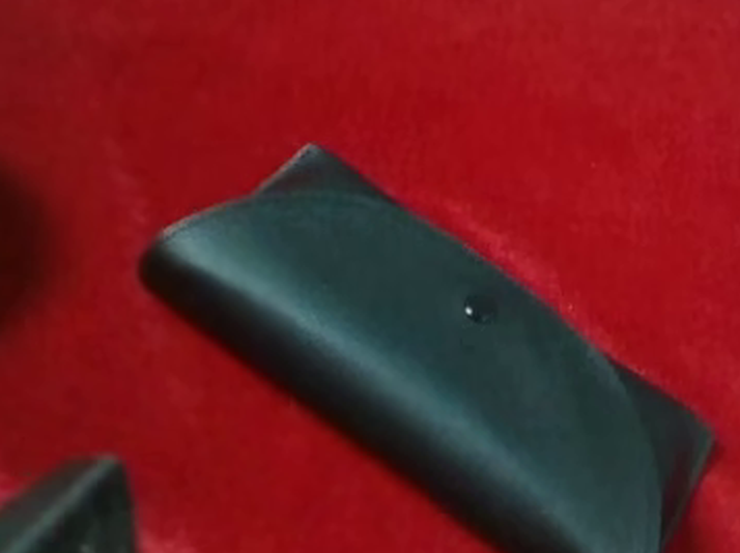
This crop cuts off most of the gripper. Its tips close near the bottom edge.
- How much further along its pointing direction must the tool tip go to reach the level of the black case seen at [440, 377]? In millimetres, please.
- About 213 mm.
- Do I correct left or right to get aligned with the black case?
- Left, I think.
